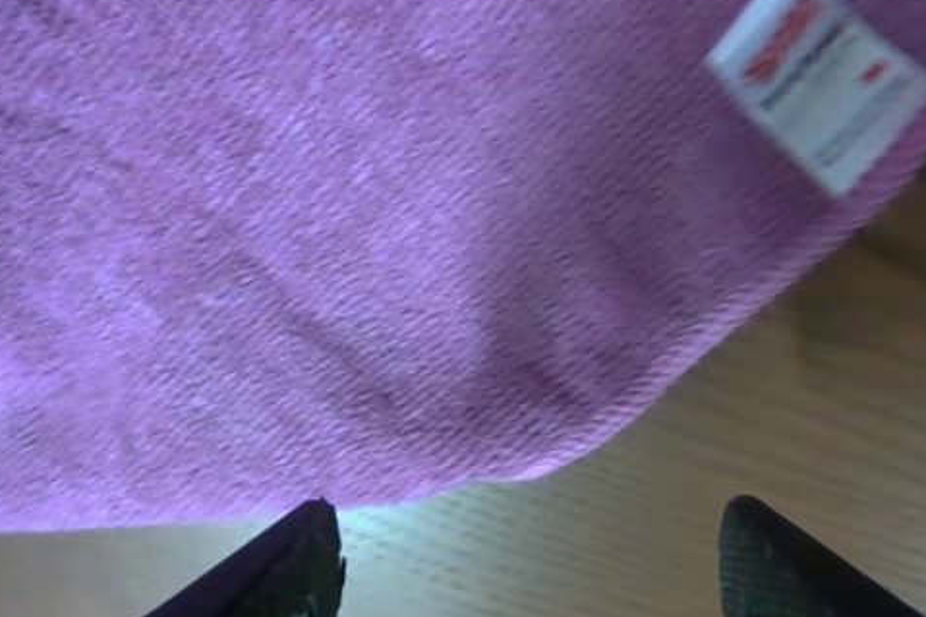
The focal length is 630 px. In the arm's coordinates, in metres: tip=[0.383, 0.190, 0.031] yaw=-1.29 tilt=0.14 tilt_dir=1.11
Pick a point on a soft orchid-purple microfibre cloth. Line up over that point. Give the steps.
Soft orchid-purple microfibre cloth: at (348, 221)
Where the gripper would land: (541, 429)
Error right in the image ≈ -0.039 m
Error up in the image ≈ 0.041 m
Image right, in the arm's axes = (cos(yaw), sin(yaw)) = (cos(-1.29), sin(-1.29)) = (0.277, -0.961)
Image up, in the arm's axes = (-sin(yaw), cos(yaw)) = (0.961, 0.277)
Move = error right * image right + error up * image up = -0.039 * (0.277, -0.961) + 0.041 * (0.961, 0.277) = (0.029, 0.049) m
New position = tip + move = (0.383, 0.190) + (0.029, 0.049) = (0.412, 0.239) m
Distance to move = sqrt(0.029^2 + 0.049^2) = 0.057 m
Lined up before moving (within 0.02 m)? 0.057 >= 0.02, so no
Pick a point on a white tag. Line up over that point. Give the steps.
White tag: at (830, 88)
Where the gripper would land: (541, 429)
Error right in the image ≈ 0.046 m
Error up in the image ≈ 0.067 m
Image right, in the arm's axes = (cos(yaw), sin(yaw)) = (cos(-1.29), sin(-1.29)) = (0.277, -0.961)
Image up, in the arm's axes = (-sin(yaw), cos(yaw)) = (0.961, 0.277)
Move = error right * image right + error up * image up = 0.046 * (0.277, -0.961) + 0.067 * (0.961, 0.277) = (0.077, -0.026) m
New position = tip + move = (0.383, 0.190) + (0.077, -0.026) = (0.460, 0.164) m
Distance to move = sqrt(0.077^2 + (-0.026)^2) = 0.081 m
Lined up before moving (within 0.02 m)? 0.081 >= 0.02, so no
